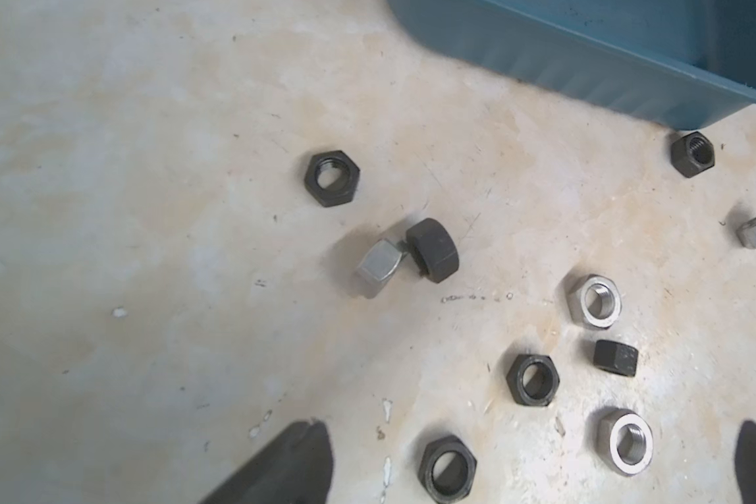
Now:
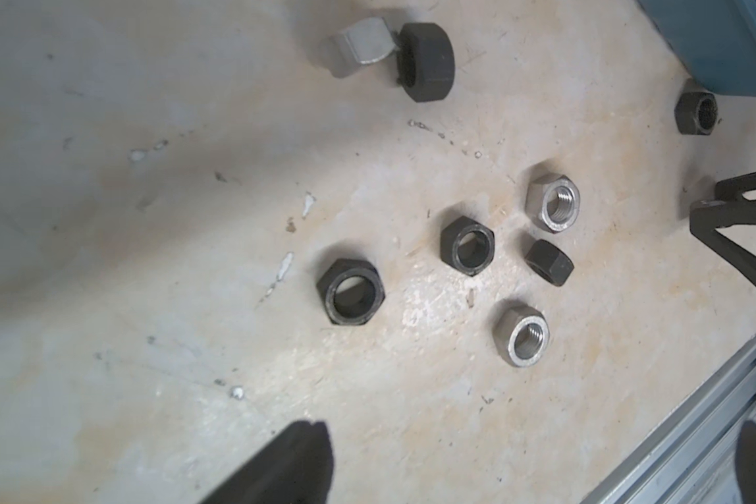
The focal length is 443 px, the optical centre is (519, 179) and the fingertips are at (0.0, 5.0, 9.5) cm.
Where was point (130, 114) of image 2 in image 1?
[241, 402]
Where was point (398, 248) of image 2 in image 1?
[475, 410]
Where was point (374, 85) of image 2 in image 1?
[403, 286]
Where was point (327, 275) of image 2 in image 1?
[423, 463]
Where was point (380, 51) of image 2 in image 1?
[392, 263]
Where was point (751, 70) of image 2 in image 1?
[708, 99]
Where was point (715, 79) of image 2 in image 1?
[690, 119]
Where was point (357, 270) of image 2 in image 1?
[443, 447]
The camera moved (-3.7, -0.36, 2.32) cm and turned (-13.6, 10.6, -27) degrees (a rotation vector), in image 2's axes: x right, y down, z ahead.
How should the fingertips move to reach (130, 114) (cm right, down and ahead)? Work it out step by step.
Match in image 1: (241, 402)
Lens distortion: small, but non-square pixels can throw off triangulation
Depth ≈ 12.6 cm
Right of the camera = (x - centre x) · depth / focal length = (130 - 519) · 12.6 / 443 = -11.1 cm
Down from the camera = (y - centre y) · depth / focal length = (114 - 179) · 12.6 / 443 = -1.8 cm
From the fingertips = (right, down, depth) - fingertips = (-11.1, -1.8, 12.6) - (0.0, 5.0, 9.5) = (-11.1, -6.8, 3.1) cm
Would closing now pinch that exact spot? no
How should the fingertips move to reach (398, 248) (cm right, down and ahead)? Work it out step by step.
Match in image 1: (475, 410)
Lens distortion: small, but non-square pixels can throw off triangulation
Depth ≈ 17.6 cm
Right of the camera = (x - centre x) · depth / focal length = (398 - 519) · 17.6 / 443 = -4.8 cm
Down from the camera = (y - centre y) · depth / focal length = (248 - 179) · 17.6 / 443 = 2.7 cm
From the fingertips = (right, down, depth) - fingertips = (-4.8, 2.7, 17.6) - (0.0, 5.0, 9.5) = (-4.8, -2.3, 8.1) cm
Would closing now pinch that exact spot? no
